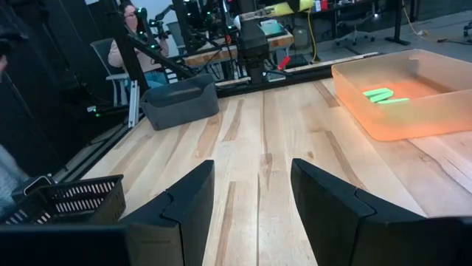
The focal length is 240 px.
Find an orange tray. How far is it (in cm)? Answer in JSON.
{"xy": [426, 77], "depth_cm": 51.0}
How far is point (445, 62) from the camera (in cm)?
45.1
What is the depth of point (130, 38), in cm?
68.3
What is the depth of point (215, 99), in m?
0.616
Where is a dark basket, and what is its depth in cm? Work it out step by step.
Pixel: (84, 200)
Endpoints: (16, 207), (123, 198)
Apparent size = √((123 - 16)² + (207 - 198)²) = 107 px
True size ≈ 15.7 cm
Distance = focal length · true size / apparent size = 240 · 15.7 / 107 = 35.2 cm
